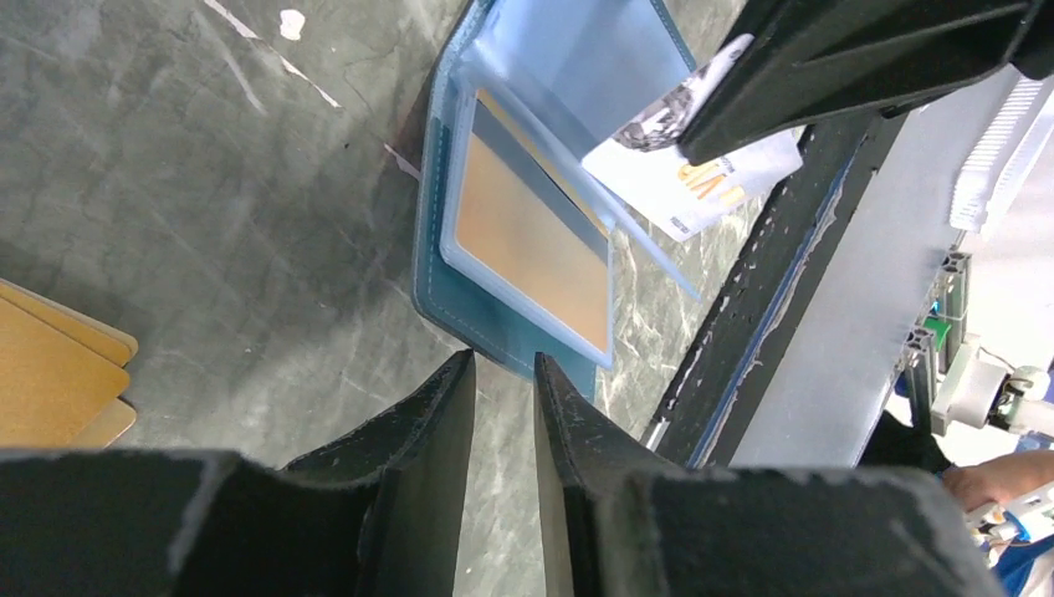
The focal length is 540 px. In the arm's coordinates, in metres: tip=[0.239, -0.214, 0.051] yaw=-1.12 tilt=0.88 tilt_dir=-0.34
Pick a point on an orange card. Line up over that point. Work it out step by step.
Orange card: at (528, 230)
Where the gripper would land: (497, 361)
Offset right in the picture ≈ 0.020 m
Offset up in the picture ≈ 0.034 m
Picture right, in the arm's axes = (cos(yaw), sin(yaw)) = (cos(-1.12), sin(-1.12)) = (0.436, -0.900)
Picture up, in the arm's axes = (-sin(yaw), cos(yaw)) = (0.900, 0.436)
Move = offset right * picture right + offset up * picture up = 0.020 * (0.436, -0.900) + 0.034 * (0.900, 0.436) = (0.039, -0.003) m
Goal = tip + move = (0.239, -0.214) + (0.039, -0.003) = (0.278, -0.217) m
Length of the move = sqrt(0.039^2 + (-0.003)^2) = 0.039 m
Already lined up (within 0.02 m)? 0.039 >= 0.02, so no
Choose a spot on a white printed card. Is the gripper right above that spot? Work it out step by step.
White printed card: at (696, 174)
Where the gripper would land: (497, 361)
Offset right in the picture ≈ 0.078 m
Offset up in the picture ≈ 0.049 m
Picture right, in the arm's axes = (cos(yaw), sin(yaw)) = (cos(-1.12), sin(-1.12)) = (0.436, -0.900)
Picture up, in the arm's axes = (-sin(yaw), cos(yaw)) = (0.900, 0.436)
Move = offset right * picture right + offset up * picture up = 0.078 * (0.436, -0.900) + 0.049 * (0.900, 0.436) = (0.078, -0.049) m
Goal = tip + move = (0.239, -0.214) + (0.078, -0.049) = (0.317, -0.263) m
Length of the move = sqrt(0.078^2 + (-0.049)^2) = 0.092 m
Lined up (within 0.02 m)? 0.092 >= 0.02, so no
